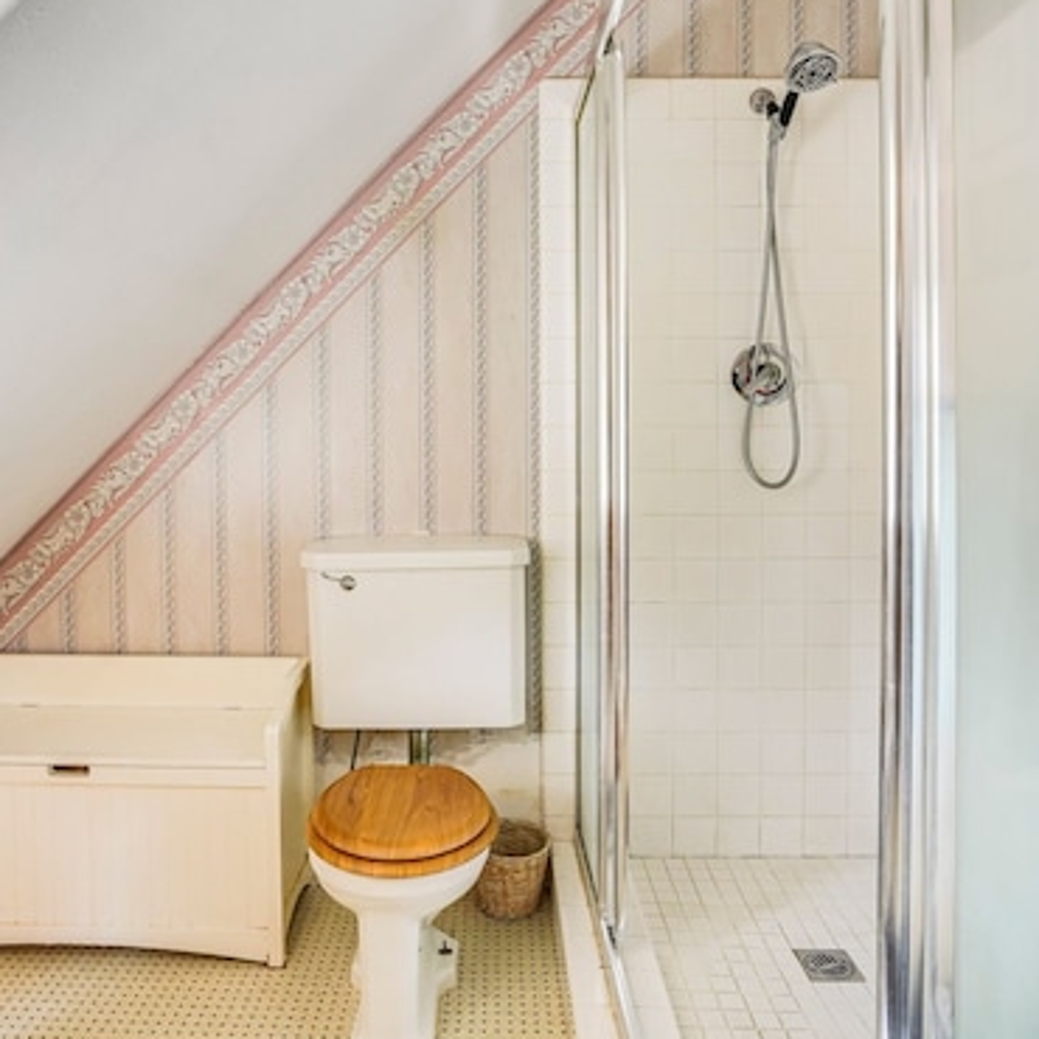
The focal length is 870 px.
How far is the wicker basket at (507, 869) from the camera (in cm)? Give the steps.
Edge pixels: (534, 823), (496, 919)
Actual span ≈ 24.0 cm
Apparent span = √((534 - 496)² + (919 - 823)²) = 103 px
Depth = focal length · actual span / apparent span = 870 · 24.0 / 103 = 202.7 cm
